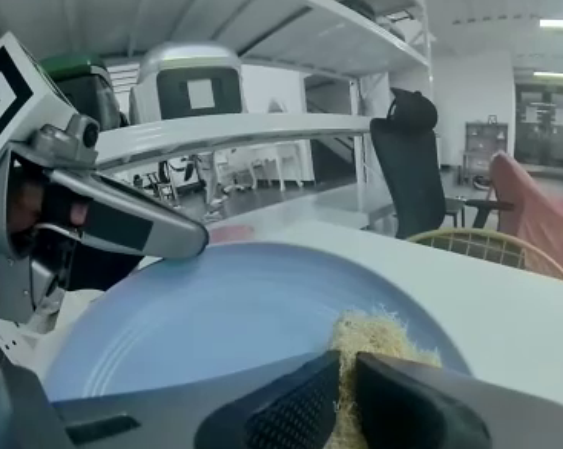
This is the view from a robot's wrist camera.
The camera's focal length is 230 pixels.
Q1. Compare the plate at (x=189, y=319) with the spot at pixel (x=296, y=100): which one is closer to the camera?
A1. plate at (x=189, y=319)

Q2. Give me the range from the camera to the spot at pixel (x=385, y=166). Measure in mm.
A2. 755

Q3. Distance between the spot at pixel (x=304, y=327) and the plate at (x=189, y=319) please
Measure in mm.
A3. 86

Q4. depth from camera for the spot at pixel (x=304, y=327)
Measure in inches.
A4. 6.1

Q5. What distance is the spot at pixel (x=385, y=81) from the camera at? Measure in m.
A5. 1.510

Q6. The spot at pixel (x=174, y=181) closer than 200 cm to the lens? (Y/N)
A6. N

